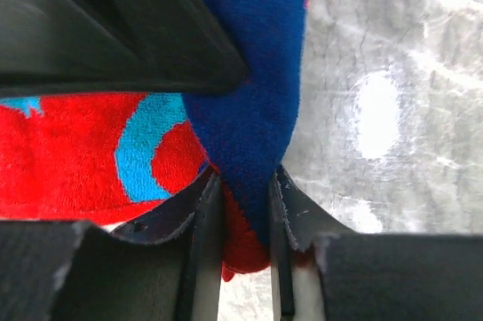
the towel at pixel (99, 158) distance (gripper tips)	7 cm
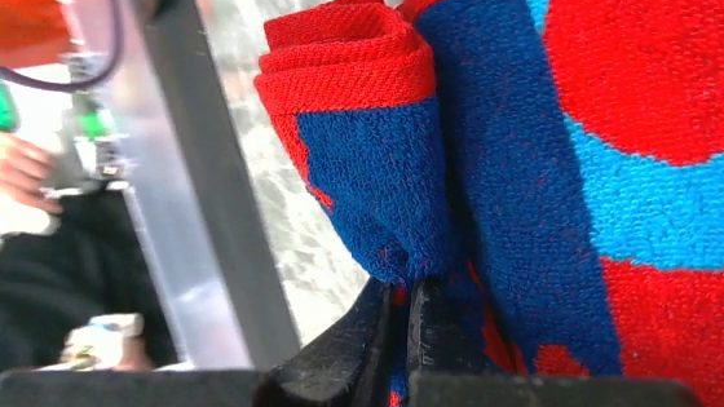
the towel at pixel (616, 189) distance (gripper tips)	7 cm
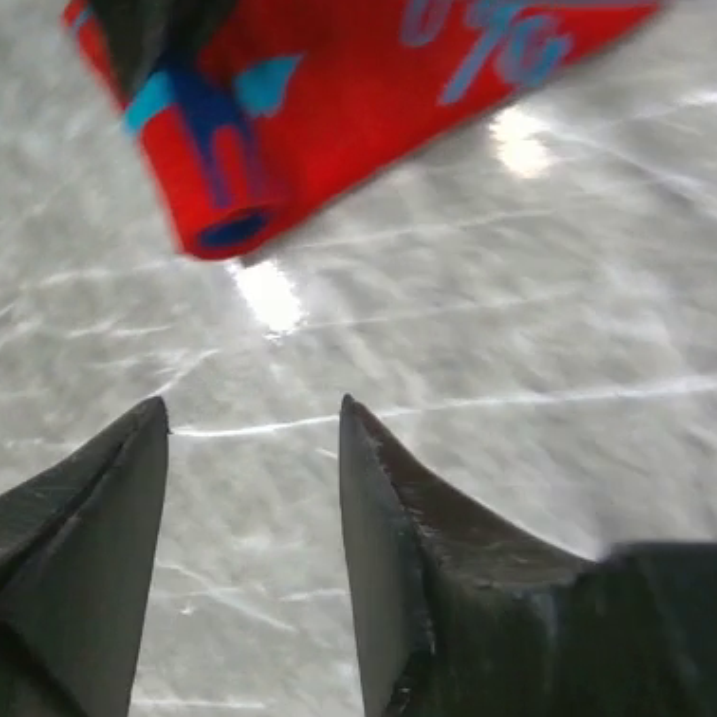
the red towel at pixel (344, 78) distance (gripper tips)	21 cm
